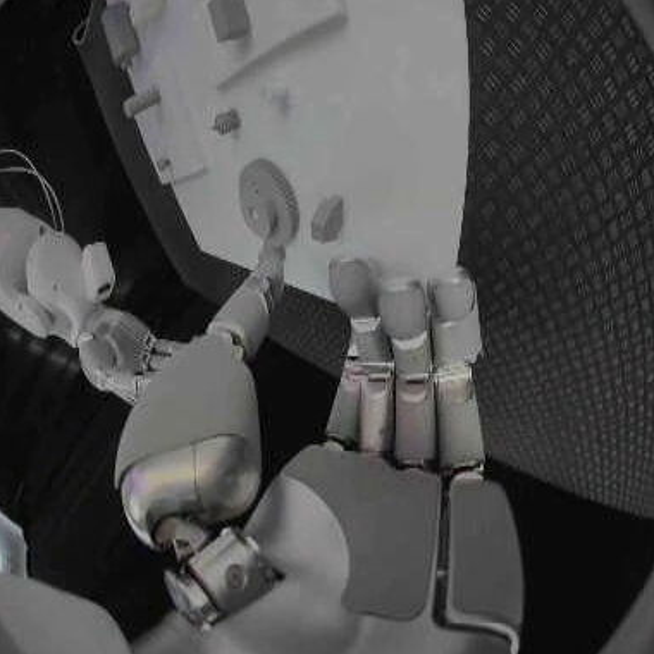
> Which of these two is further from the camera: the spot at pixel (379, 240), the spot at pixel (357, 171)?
The spot at pixel (379, 240)
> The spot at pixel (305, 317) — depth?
Approx. 0.287 m
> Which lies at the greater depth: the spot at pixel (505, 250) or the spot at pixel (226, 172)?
The spot at pixel (226, 172)
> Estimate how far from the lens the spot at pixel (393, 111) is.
Approx. 0.092 m
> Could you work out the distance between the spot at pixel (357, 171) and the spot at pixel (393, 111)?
Approx. 0.038 m
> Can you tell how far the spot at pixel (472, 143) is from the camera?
Approx. 0.082 m
